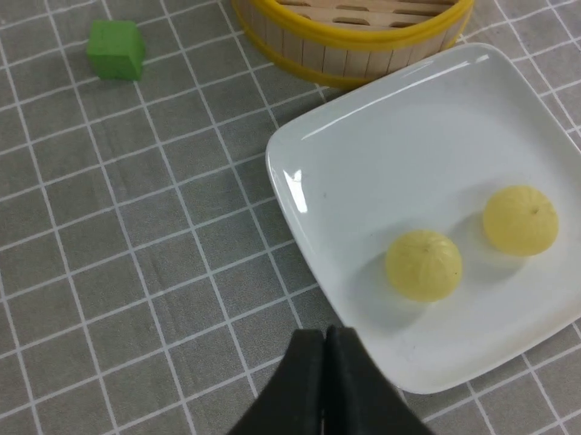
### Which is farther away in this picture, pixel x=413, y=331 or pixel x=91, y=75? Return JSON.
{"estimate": "pixel x=91, y=75"}

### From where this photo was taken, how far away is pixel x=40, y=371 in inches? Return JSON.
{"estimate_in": 15.6}

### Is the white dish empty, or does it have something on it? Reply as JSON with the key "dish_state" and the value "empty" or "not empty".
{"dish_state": "not empty"}

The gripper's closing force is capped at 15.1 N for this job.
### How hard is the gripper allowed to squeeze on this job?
It may squeeze with up to 15.1 N of force.

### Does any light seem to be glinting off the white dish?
Yes, a small bright glint near its left edge.

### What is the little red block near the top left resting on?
The block is green; it's on the grey gridded surface.

